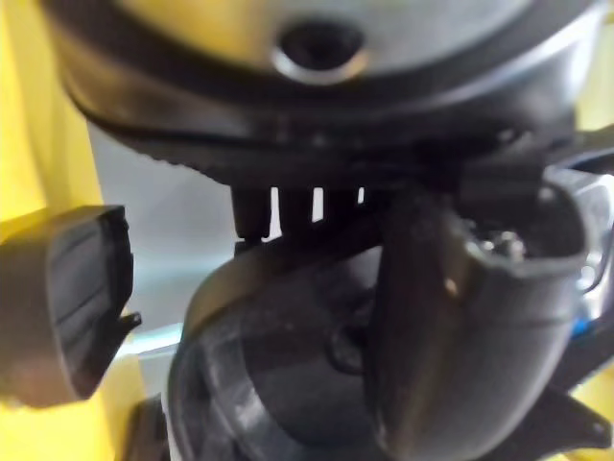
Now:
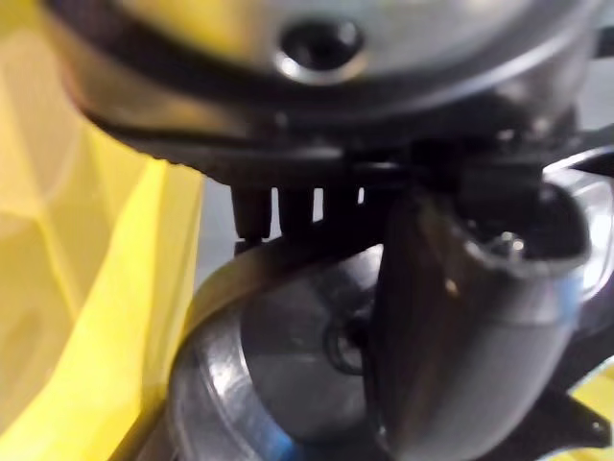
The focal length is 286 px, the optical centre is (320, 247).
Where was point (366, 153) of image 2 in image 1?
on the gripper
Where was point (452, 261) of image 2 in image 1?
on the gripper
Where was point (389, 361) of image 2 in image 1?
on the gripper
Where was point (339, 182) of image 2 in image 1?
on the gripper
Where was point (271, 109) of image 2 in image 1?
on the gripper
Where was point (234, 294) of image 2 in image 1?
on the gripper
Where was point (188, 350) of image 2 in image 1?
on the gripper
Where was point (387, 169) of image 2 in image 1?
on the gripper
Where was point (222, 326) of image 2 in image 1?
on the gripper
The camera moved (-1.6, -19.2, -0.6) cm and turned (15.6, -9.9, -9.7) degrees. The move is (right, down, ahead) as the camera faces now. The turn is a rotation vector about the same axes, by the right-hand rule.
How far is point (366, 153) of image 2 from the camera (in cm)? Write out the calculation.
In image 1: it moves with the camera, so can't triangulate
Depth by eye ≈ 5.6 cm
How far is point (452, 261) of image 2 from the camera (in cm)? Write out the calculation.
In image 1: it moves with the camera, so can't triangulate
Depth by eye ≈ 4.9 cm
